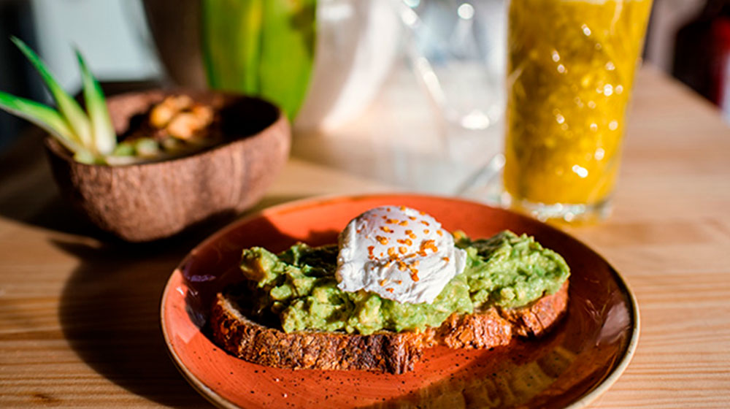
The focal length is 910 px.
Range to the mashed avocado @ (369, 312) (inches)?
Somewhere near 16.3 in.
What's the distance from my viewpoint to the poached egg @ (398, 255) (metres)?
I'd estimate 0.429 m.
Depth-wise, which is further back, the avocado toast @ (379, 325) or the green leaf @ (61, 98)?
That would be the green leaf.
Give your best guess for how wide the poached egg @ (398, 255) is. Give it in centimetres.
Probably around 6.0 cm.
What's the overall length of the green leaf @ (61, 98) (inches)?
3.3 in.
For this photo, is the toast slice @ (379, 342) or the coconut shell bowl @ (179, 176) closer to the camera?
The toast slice is in front.
